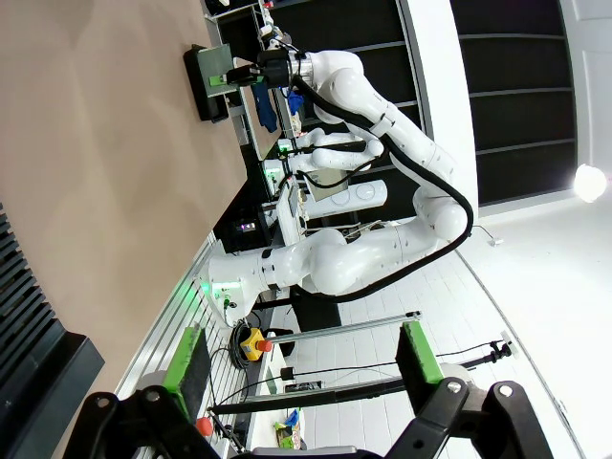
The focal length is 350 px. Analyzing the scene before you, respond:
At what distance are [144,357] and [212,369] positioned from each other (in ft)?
0.962

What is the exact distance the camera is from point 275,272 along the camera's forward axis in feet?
3.005

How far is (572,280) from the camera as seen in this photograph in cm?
302.9

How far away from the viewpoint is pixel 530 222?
14.431 feet

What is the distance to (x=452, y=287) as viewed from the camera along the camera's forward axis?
367.8 cm

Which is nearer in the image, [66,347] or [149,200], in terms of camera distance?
[66,347]

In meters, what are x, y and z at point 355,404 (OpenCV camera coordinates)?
(0.401, 1.357, 2.536)

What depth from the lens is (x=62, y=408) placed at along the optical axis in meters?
0.179

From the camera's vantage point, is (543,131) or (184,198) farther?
(543,131)

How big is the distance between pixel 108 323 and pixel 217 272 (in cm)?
59.9

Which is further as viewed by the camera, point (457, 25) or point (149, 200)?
point (457, 25)

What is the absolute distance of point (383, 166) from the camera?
4.868 m

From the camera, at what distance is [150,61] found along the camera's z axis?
19.57 inches

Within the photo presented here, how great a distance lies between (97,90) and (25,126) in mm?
143

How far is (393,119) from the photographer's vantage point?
706mm

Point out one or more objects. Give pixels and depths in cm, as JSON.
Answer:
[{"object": "tray", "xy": [203, 85], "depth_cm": 68.2}]

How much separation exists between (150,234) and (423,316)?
3416 mm

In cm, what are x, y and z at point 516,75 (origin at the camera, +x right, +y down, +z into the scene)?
(317.3, -239.5, 412.2)
